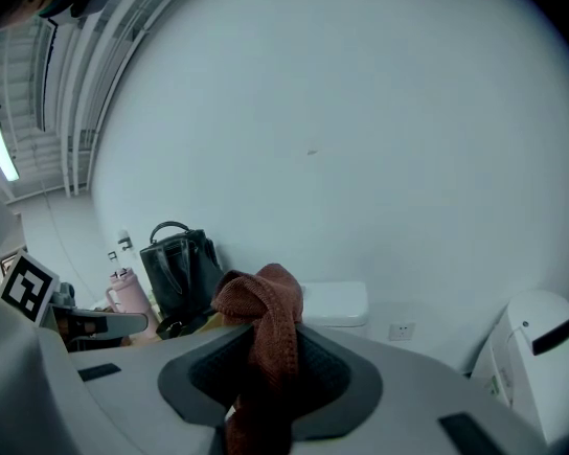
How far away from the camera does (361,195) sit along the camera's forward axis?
388 millimetres

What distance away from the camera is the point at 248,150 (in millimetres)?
484

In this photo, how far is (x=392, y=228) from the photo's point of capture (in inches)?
14.61

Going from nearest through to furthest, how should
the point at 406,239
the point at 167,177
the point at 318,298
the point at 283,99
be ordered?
the point at 318,298 < the point at 406,239 < the point at 283,99 < the point at 167,177

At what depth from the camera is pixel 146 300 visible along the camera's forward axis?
1.319 feet

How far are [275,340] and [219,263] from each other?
2.109ft

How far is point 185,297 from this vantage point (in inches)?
16.61

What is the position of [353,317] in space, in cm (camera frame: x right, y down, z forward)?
(12.3, 15.5, 24.1)

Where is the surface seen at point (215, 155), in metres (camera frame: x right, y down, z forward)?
(-0.250, -0.273, 0.535)

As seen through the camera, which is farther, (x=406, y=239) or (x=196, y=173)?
(x=196, y=173)

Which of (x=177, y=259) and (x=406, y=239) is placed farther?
(x=177, y=259)

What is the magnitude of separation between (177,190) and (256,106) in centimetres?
52.4

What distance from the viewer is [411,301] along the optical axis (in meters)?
0.38

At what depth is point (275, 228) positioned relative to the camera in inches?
19.87

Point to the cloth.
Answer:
[262, 365]

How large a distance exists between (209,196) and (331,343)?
2.089ft

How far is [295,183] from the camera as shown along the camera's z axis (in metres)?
0.45

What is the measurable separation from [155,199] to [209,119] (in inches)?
23.01
